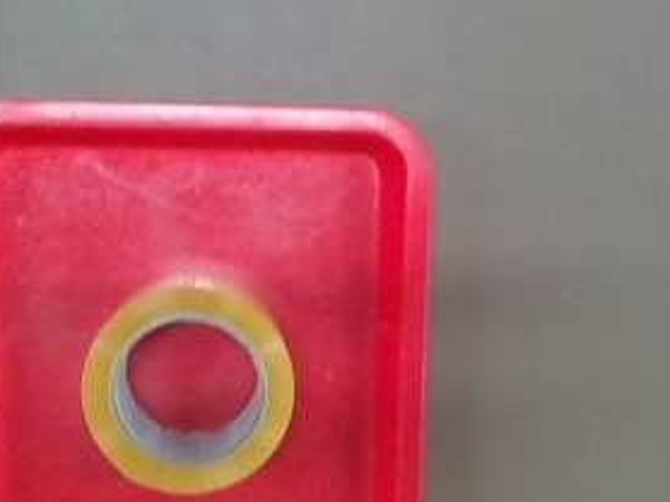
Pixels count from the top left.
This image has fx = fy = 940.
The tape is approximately 4.3 inches in width.
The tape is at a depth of 19.5 inches.
